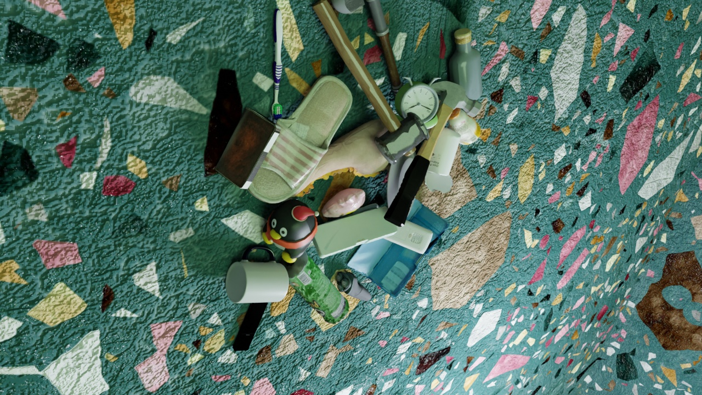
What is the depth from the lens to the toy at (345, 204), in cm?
104.6
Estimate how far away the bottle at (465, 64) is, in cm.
109.1
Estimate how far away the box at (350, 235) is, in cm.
108.9
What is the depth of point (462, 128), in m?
1.123
